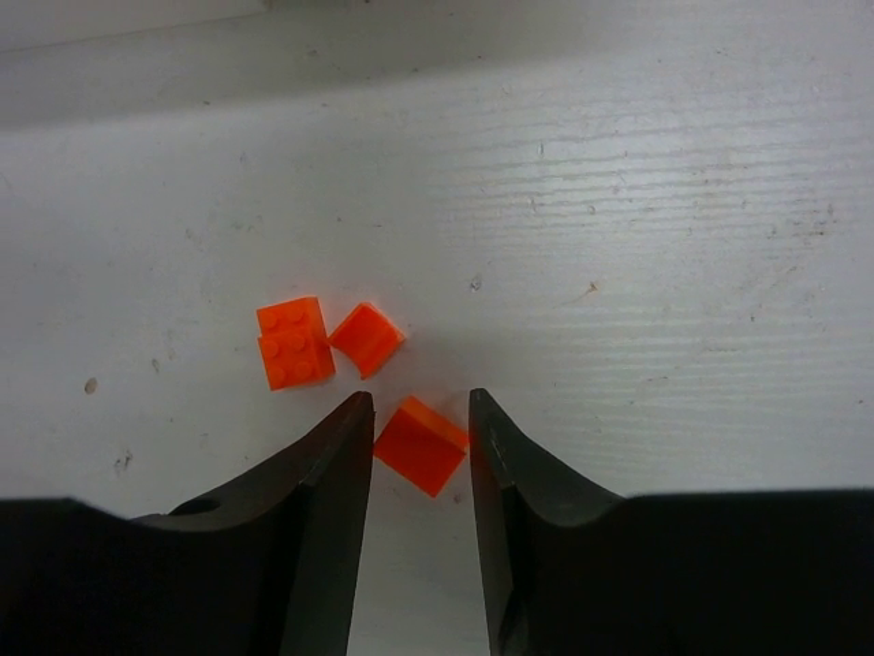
Looking at the picture, what's the actual width of the small orange lego @ column 292, row 342?
1.9 centimetres

Estimate depth: the small orange lego @ column 292, row 342.
15.2 centimetres

